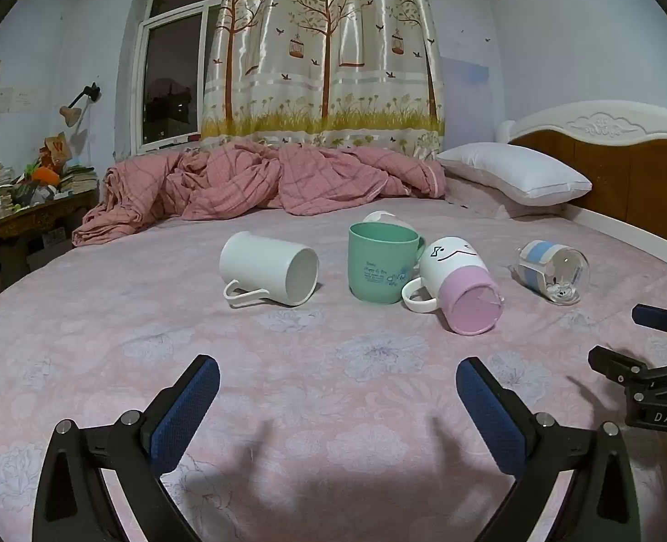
the white mug at pixel (268,268) camera distance (millimetres): 320
distance camera to the crumpled pink quilt at pixel (264,186) (millimetres): 972
the white pillow at pixel (515,172) camera range (millimetres): 740
larger camera distance the white-and-pink mug at pixel (460,286) or the green cup at pixel (383,261): green cup
the spot at pixel (330,141) vs the spot at pixel (521,362) depth delta (millimetres): 1030
how much farther the spot at pixel (430,78) is than the spot at pixel (480,255) (millimetres): 607
